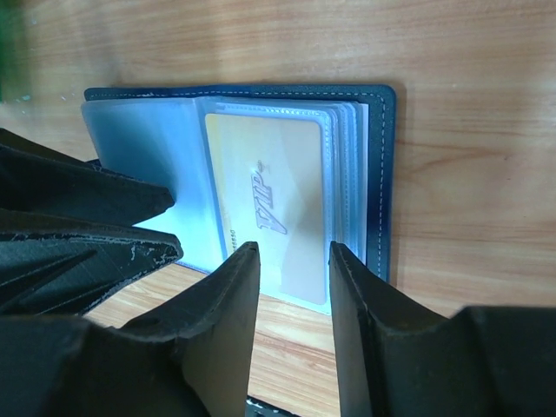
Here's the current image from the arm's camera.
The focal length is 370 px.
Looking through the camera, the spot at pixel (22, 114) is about 0.250 meters away.
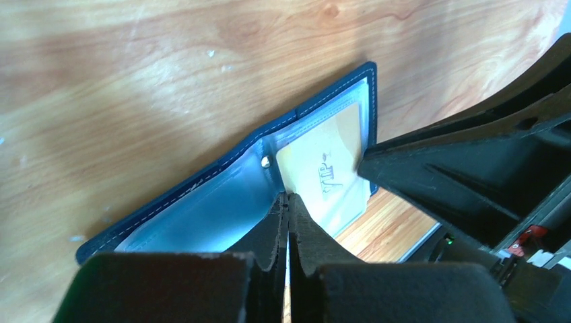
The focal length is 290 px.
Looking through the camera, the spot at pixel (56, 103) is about 0.085 meters away.
